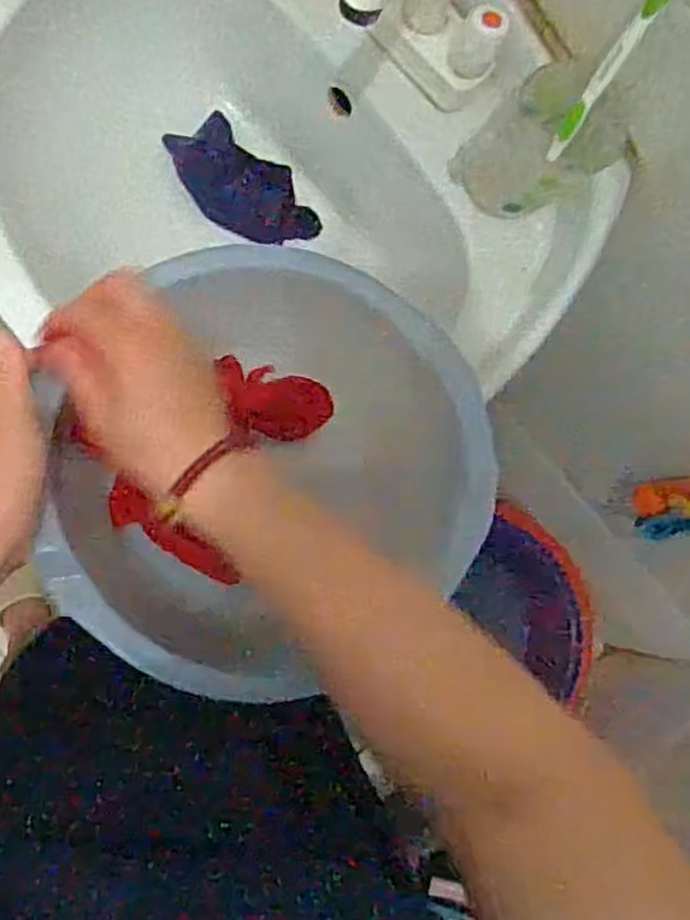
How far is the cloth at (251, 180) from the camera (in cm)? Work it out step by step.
Edge pixels: (216, 109), (294, 242)
Physical size ≈ 15.1 cm
Size in the image = √((294 − 216)² + (242 − 109)²) = 154 px
Focal length ≈ 770 px
Depth = focal length × physical size / size in the image = 770 × 15.1 / 154 = 75.5 cm
